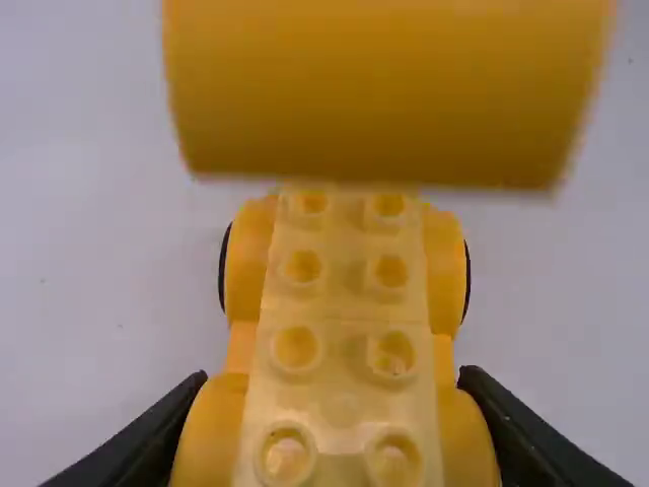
the spot at (629, 18) depth estimate ... 21.4 centimetres
depth to the spot at (356, 283) ... 7.8 centimetres
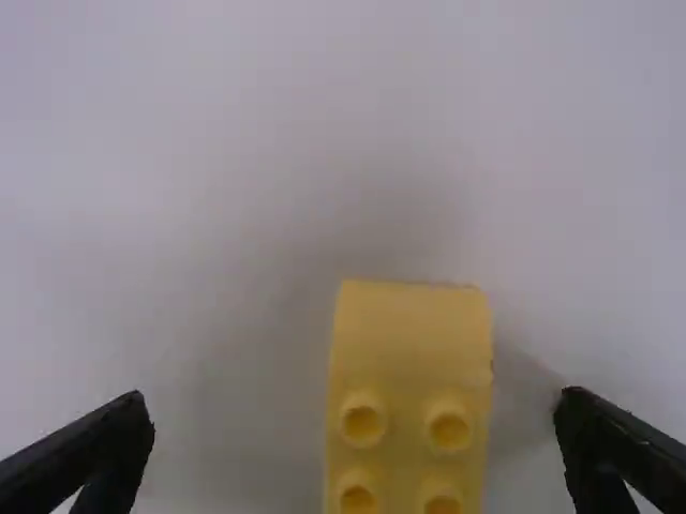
the spot at (138, 413) depth estimate ... 9.0 centimetres
depth to the spot at (36, 472) ... 6.2 centimetres
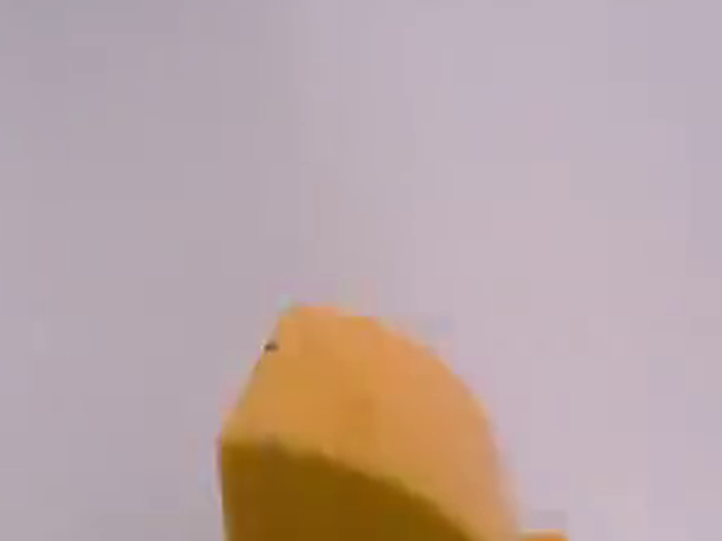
the spot at (138, 119) depth estimate ... 37.3 centimetres
depth to the spot at (539, 307) ... 32.8 centimetres
